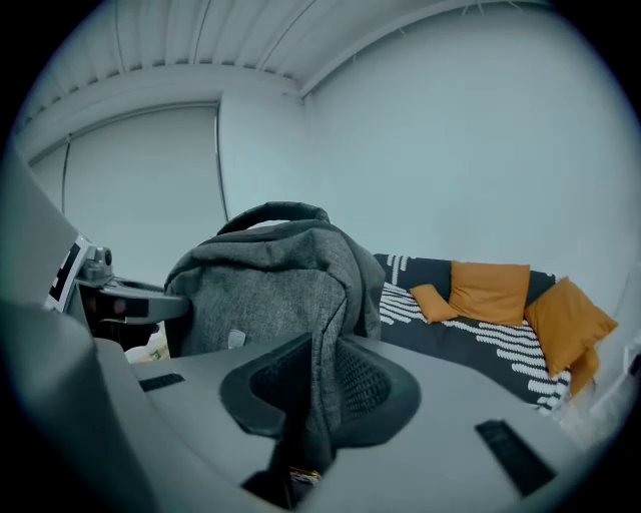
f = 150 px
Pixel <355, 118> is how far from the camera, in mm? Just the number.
1420
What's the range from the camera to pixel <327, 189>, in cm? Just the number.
201.9
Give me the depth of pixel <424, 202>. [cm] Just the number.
118.9
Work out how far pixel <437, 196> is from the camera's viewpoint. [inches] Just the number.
42.9
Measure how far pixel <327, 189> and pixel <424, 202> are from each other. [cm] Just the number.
127.2
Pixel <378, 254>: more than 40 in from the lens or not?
Yes.
